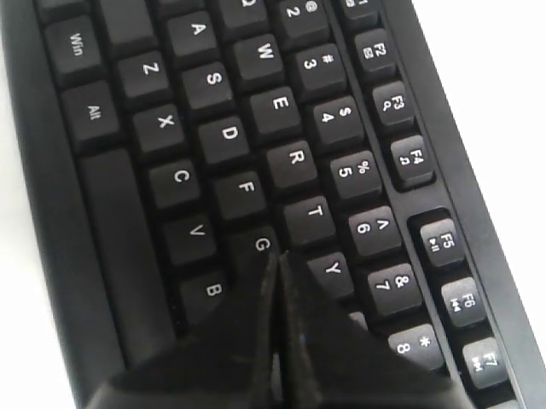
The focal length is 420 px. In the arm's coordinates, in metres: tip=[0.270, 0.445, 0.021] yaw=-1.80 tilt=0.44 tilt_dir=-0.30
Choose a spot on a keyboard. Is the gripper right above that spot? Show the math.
Keyboard: pixel (200, 134)
Where the gripper would land: (275, 297)
Offset right in the image: about -0.026 m
Offset up in the image: about 0.053 m
Image right, in the arm's axes = (cos(yaw), sin(yaw)) = (cos(-1.80), sin(-1.80)) = (-0.227, -0.974)
Image up, in the arm's axes = (-sin(yaw), cos(yaw)) = (0.974, -0.227)
Move = offset right * image right + offset up * image up = -0.026 * (-0.227, -0.974) + 0.053 * (0.974, -0.227) = (0.058, 0.013) m
New position = tip + move = (0.270, 0.445) + (0.058, 0.013) = (0.328, 0.458) m
Length of the move = sqrt(0.058^2 + 0.013^2) = 0.059 m
Lined up (within 0.02 m)? 0.059 >= 0.02, so no
